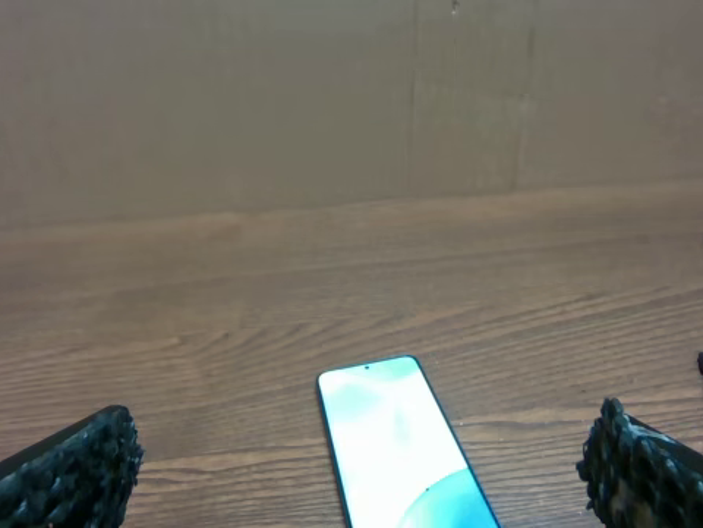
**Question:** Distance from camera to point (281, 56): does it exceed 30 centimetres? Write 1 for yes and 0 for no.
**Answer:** 1

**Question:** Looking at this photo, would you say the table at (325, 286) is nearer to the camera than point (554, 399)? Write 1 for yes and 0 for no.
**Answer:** 0

